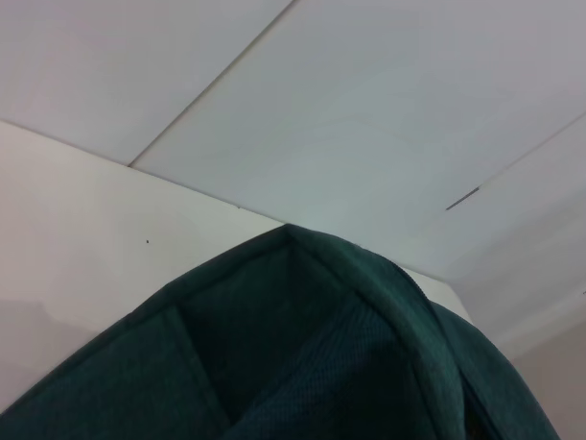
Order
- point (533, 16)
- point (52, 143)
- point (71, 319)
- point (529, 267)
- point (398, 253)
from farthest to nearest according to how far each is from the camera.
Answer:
point (529, 267)
point (398, 253)
point (533, 16)
point (52, 143)
point (71, 319)

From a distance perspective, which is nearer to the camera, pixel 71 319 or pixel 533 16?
pixel 71 319

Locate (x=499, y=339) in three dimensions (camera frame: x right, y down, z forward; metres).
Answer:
(0.466, 0.271, 1.338)

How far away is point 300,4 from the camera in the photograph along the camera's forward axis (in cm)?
36.9

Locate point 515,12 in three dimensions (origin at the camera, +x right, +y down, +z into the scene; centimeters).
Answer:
(16.6, -15.5, 44.4)

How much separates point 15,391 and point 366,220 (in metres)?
0.433

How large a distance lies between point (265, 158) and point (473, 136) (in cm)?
21.4

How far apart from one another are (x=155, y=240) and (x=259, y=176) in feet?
0.413

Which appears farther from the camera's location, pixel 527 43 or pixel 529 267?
pixel 529 267

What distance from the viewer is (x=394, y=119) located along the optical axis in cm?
50.1

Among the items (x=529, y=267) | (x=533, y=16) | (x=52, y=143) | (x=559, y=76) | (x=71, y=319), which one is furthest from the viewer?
(x=529, y=267)

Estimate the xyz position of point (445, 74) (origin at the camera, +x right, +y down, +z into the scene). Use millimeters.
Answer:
(122, -117, 474)

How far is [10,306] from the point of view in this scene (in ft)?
0.946

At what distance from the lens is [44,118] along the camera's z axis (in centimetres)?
37.3

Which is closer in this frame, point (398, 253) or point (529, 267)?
point (398, 253)

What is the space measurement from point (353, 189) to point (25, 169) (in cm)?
31.3

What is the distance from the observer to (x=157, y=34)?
1.147 feet

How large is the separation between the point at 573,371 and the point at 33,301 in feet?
5.064

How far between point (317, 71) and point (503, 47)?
16.1 centimetres

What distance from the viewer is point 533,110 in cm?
56.4

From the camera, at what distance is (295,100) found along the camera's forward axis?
439mm

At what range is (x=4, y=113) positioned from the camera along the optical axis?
1.179 ft

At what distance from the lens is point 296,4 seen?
36.8 cm
